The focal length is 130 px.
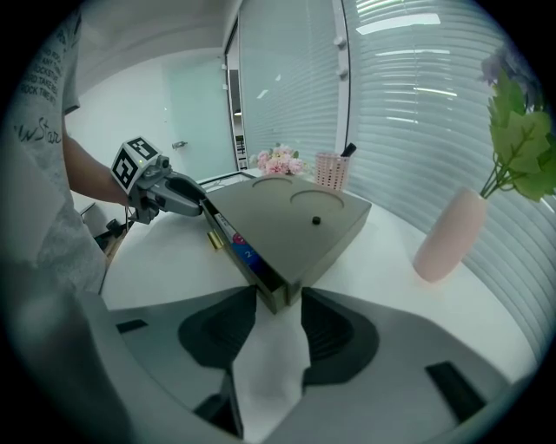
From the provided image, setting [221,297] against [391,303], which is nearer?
[221,297]

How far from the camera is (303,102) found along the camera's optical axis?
388 mm

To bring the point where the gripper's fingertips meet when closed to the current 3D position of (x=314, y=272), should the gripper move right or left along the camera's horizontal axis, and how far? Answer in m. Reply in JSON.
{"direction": "right", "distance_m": 0.038}

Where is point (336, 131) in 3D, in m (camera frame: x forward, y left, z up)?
(0.331, -0.172, 0.274)

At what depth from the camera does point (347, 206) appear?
6.70 inches

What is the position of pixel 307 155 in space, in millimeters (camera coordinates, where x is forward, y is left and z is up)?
(485, -113, 265)

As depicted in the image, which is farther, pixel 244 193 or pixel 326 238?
pixel 244 193

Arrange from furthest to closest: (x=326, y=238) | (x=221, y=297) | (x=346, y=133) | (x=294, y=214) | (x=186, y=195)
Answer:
(x=346, y=133)
(x=186, y=195)
(x=294, y=214)
(x=326, y=238)
(x=221, y=297)

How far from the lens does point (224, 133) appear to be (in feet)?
5.419

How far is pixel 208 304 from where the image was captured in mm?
64

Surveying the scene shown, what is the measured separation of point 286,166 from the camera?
360 millimetres

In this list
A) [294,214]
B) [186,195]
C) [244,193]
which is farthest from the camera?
[186,195]

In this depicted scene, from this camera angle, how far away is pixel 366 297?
0.115m

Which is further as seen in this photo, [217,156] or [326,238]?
[217,156]

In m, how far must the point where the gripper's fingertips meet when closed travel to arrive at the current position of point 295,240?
0.045

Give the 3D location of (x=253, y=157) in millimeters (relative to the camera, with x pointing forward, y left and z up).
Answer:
(418, 91, 222)

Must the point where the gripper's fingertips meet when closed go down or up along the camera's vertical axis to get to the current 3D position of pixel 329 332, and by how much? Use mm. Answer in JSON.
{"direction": "down", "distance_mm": 18}

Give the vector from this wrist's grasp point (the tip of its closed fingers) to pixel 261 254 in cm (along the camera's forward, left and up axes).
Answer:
(1.2, 1.0, 2.2)

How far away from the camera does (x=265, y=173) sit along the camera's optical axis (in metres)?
0.392

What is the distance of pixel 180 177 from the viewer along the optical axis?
0.232 m

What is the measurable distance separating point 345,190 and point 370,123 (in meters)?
0.205

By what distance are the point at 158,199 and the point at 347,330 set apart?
11.67 inches

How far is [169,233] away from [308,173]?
0.408 meters

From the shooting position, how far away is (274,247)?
0.117m

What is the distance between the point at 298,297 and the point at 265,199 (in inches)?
5.50

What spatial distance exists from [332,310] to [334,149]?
39.9 centimetres

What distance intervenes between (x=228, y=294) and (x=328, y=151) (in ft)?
1.514
